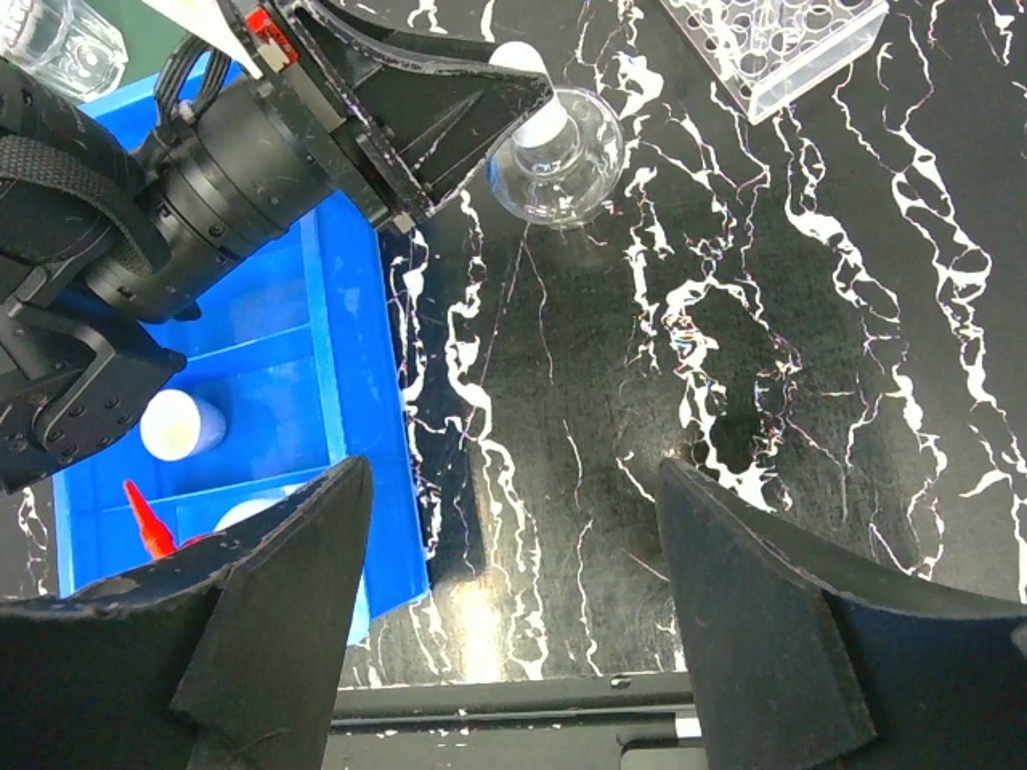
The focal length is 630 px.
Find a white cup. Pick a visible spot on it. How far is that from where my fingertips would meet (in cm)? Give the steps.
Where the fingertips would meet: at (512, 473), depth ≈ 14.9 cm
White cup: at (180, 425), depth ≈ 40.1 cm
Ahead = object depth - fingertip depth = 40.1 - 14.9 = 25.2 cm
Right of the fingertips ≈ -21.6 cm
Down from the fingertips ≈ 0.3 cm
Total distance = √(ahead² + right² + down²) = √(25.2² + (-21.6)² + 0.3²) = 33.2 cm
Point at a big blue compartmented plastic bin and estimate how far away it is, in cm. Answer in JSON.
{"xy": [286, 348], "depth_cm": 39.6}
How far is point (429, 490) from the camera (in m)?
0.398
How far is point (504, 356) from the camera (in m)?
0.392
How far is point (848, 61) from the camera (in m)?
0.349
